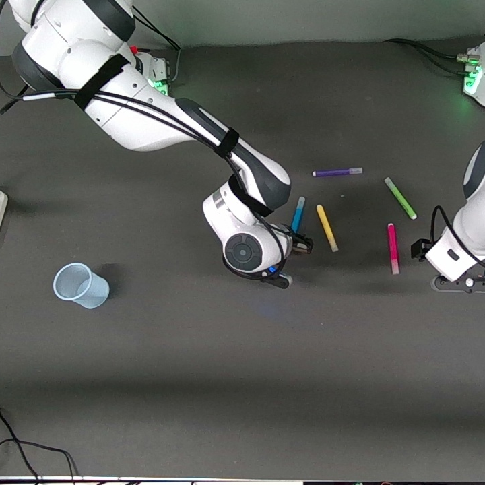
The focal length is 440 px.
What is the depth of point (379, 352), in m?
1.015
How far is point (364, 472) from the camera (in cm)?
92.8
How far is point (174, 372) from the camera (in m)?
1.017
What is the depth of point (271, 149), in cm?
121.3
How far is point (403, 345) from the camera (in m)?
1.016
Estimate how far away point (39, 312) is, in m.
1.077
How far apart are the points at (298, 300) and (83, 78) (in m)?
0.646
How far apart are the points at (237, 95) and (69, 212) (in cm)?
56.3
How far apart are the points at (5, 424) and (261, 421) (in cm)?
58.3
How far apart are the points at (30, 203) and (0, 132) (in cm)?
27.4
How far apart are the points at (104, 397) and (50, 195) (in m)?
0.568
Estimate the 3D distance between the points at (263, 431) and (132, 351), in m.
0.357
